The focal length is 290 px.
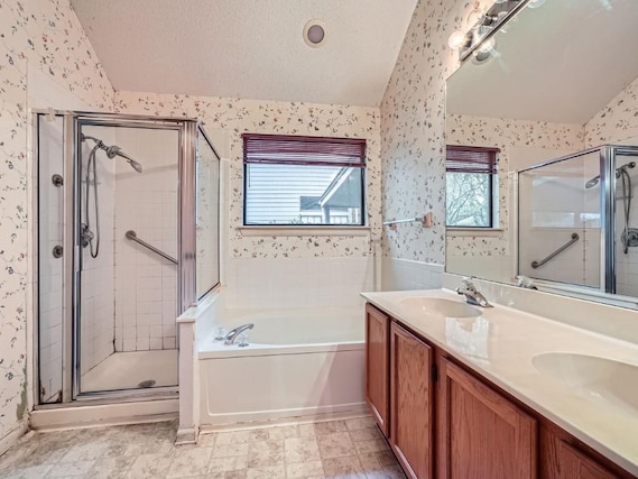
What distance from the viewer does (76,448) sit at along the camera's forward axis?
1537 mm

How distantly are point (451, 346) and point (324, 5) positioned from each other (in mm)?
2333

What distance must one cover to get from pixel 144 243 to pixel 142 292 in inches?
16.3

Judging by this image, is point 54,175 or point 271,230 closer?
point 54,175

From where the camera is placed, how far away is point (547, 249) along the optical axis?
1.24 metres

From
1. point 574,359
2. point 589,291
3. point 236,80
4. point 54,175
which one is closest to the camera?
point 574,359

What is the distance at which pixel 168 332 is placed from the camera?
2.53 meters

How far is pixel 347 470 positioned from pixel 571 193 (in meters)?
1.54

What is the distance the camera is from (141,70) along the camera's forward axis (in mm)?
2339

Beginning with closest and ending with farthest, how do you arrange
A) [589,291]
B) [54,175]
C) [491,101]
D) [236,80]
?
[589,291] < [491,101] < [54,175] < [236,80]

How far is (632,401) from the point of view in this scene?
0.71 m

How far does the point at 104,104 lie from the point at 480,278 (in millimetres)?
2972

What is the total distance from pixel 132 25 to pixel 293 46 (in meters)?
1.14

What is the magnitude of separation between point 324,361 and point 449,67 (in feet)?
6.43

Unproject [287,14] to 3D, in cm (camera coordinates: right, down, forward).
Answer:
(-22, -161, 210)

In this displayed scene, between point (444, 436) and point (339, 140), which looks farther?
point (339, 140)

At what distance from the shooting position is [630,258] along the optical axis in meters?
0.91

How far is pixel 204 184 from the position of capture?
2.02m

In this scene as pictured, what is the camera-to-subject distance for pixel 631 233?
0.90m

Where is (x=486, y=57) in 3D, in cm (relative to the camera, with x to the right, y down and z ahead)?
(88, -95, 154)

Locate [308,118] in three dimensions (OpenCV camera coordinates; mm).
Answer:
(-93, -1107, 2690)

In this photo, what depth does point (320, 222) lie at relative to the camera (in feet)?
9.03

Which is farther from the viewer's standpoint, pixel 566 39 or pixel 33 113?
pixel 33 113
